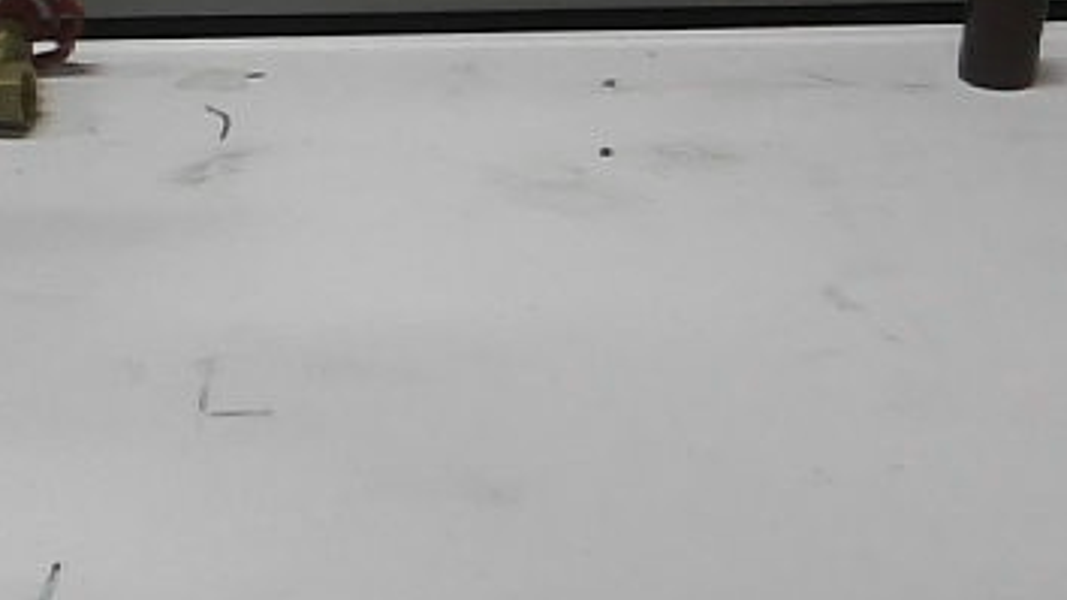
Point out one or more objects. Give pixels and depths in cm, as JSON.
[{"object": "brass valve red handle", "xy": [13, 16], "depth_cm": 59.9}, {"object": "dark brown cylindrical coupling", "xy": [1002, 40], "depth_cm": 57.9}]
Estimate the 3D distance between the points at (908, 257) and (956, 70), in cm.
14.6
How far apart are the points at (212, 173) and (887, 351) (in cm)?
24.9
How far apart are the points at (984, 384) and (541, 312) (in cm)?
13.0
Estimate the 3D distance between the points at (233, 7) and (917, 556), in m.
0.42
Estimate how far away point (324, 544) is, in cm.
35.5
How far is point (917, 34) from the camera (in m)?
0.64
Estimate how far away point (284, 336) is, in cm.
44.1
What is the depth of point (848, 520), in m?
0.36
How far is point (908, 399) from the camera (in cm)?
40.6
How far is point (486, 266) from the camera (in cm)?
47.6
